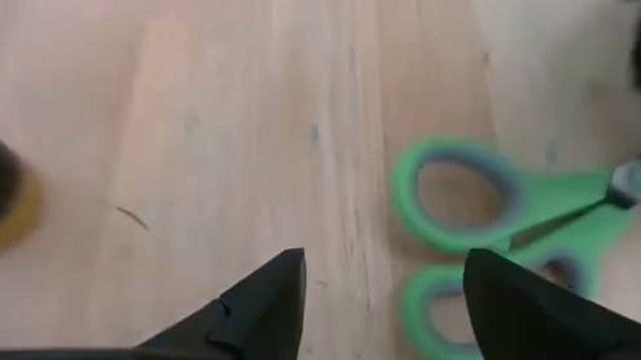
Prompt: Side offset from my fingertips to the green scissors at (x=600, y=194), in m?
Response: Right: 0.081 m.

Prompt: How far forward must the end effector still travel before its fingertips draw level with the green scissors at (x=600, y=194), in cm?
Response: 4.2 cm.

